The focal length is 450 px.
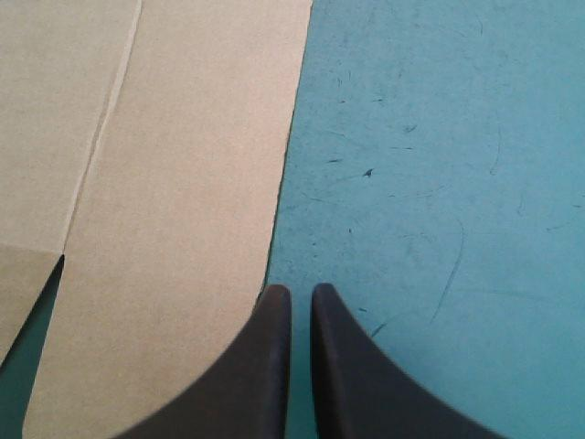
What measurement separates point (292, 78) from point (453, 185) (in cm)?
10.3

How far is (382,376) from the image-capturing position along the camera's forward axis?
0.077 meters

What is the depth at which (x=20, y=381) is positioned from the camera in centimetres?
21.5

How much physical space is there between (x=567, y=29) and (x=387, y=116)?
0.111 m

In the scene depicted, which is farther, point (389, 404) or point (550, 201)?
point (550, 201)

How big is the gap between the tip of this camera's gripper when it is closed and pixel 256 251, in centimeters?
10.5

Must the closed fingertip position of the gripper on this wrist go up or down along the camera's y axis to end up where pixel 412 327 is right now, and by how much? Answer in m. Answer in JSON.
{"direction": "down", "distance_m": 0.029}

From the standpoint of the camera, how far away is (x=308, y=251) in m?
0.226

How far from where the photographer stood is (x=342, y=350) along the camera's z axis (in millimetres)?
85

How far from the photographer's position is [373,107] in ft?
0.804

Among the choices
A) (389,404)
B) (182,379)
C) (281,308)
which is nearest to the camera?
(389,404)

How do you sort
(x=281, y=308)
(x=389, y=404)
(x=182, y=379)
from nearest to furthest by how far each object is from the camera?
(x=389, y=404)
(x=281, y=308)
(x=182, y=379)

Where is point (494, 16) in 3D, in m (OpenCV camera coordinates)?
(0.113, -0.101, 0.254)

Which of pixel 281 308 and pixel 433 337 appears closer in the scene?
pixel 281 308

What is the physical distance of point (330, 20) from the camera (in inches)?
10.20

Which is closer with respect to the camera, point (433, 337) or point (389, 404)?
point (389, 404)

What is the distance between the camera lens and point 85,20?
25.2 centimetres

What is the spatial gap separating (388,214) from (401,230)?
0.033 feet

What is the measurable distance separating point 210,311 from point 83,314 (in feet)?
0.202

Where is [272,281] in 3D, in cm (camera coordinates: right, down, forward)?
(-0.9, 4.1, 22.3)

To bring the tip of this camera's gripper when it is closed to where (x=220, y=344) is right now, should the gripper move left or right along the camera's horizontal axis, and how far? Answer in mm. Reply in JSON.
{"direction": "left", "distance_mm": 35}

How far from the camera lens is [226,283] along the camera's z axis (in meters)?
0.223

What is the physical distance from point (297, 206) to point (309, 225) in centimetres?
1.2

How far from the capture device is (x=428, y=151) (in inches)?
9.34

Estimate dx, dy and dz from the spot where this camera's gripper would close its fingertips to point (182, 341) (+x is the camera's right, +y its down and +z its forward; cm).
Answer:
(-5.3, 3.6, 9.4)

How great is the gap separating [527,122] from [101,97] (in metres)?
0.227

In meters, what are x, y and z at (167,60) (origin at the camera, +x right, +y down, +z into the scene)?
(-0.069, -0.077, 0.253)
